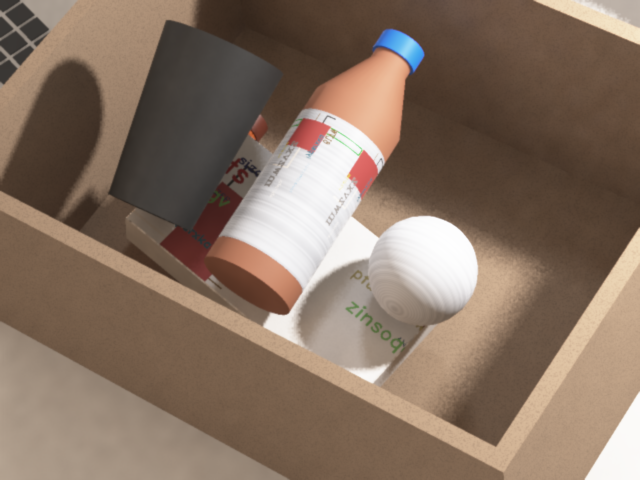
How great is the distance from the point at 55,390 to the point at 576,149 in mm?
381

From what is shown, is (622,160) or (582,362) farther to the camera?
(622,160)

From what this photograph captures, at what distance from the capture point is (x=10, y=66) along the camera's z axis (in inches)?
56.68

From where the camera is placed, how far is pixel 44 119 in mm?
1264

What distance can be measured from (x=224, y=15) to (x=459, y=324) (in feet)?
0.963

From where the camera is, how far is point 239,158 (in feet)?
4.166

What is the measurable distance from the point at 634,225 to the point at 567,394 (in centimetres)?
25.6

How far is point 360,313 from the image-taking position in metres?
1.231

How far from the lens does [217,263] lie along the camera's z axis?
46.96 inches

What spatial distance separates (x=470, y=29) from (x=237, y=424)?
0.977ft

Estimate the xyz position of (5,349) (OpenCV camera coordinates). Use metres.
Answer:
(-0.210, 0.073, 1.322)

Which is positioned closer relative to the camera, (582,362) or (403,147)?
(582,362)

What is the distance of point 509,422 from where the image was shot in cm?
125.2

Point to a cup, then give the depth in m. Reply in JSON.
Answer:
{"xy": [190, 122], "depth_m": 1.189}

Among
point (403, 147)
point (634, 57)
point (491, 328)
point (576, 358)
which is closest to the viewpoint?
point (576, 358)

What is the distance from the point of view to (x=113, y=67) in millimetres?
1312

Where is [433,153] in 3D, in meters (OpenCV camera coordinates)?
(0.079, -0.060, 1.372)

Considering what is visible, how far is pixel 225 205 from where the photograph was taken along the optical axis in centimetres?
125.5
